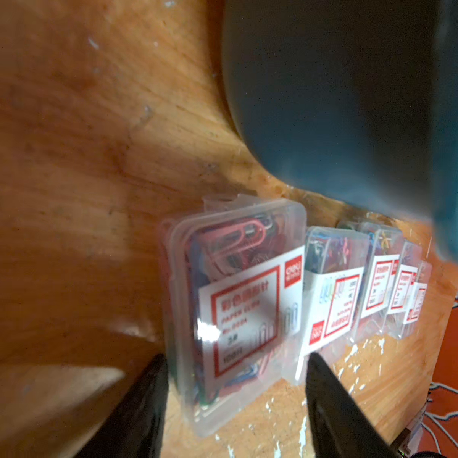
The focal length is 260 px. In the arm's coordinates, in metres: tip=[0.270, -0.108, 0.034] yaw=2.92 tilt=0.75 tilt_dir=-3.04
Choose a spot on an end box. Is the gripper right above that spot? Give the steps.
End box: at (234, 302)
Going straight down, the gripper lands at: (235, 366)
Error right in the image: about -0.004 m
Error up in the image: about 0.028 m
Image right, in the arm's axes = (cos(yaw), sin(yaw)) = (cos(2.92), sin(2.92)) = (-0.976, 0.220)
Image up, in the arm's axes = (-sin(yaw), cos(yaw)) = (-0.220, -0.976)
Move = error right * image right + error up * image up = -0.004 * (-0.976, 0.220) + 0.028 * (-0.220, -0.976) = (-0.002, -0.028) m
Target = tip + move = (0.270, -0.108) + (-0.002, -0.028) = (0.268, -0.136) m
Distance to move = sqrt((-0.002)^2 + (-0.028)^2) = 0.028 m
Lined up (within 0.02 m)? 0.028 >= 0.02, so no
